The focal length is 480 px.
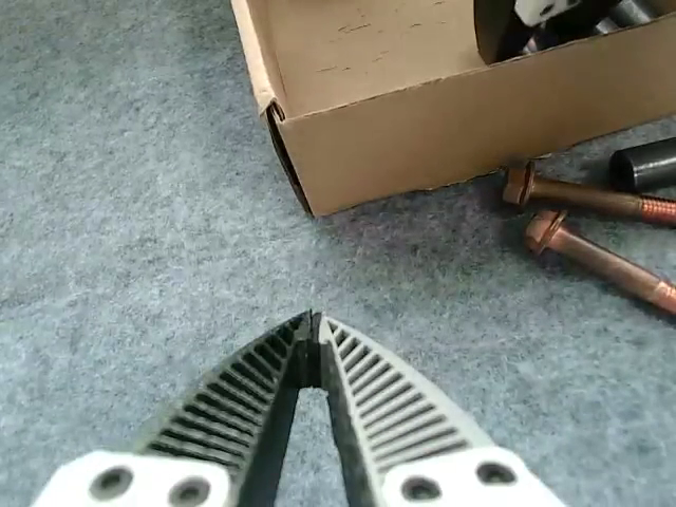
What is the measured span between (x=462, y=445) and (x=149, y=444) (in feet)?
0.177

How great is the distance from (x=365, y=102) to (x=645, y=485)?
0.461ft

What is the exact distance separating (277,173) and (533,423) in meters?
0.142

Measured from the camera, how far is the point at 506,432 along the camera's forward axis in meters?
0.152

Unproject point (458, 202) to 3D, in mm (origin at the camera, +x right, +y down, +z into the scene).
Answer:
(49, -20, 193)

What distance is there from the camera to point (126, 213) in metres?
0.220

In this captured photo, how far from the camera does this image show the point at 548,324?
16.5 centimetres

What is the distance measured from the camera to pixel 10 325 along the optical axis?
0.664 feet

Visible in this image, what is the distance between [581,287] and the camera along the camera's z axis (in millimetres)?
169

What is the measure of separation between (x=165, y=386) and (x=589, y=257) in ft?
0.520

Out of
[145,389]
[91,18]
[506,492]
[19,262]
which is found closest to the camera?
[506,492]

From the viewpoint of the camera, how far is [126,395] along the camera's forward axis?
0.180m

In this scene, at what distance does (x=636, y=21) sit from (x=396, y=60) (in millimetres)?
100

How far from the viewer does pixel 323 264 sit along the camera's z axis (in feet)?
0.625

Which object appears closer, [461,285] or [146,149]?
[461,285]

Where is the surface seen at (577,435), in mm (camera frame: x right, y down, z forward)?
(74, 57, 148)

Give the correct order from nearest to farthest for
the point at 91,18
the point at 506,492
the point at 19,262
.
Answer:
the point at 506,492
the point at 19,262
the point at 91,18

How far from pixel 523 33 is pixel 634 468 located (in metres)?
0.148

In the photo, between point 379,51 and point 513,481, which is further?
point 379,51

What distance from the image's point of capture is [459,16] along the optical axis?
237 millimetres

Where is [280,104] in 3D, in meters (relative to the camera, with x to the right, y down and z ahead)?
(-0.018, -0.047, 0.150)

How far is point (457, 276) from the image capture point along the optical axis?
0.585ft

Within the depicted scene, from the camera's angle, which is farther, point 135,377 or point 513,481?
point 135,377
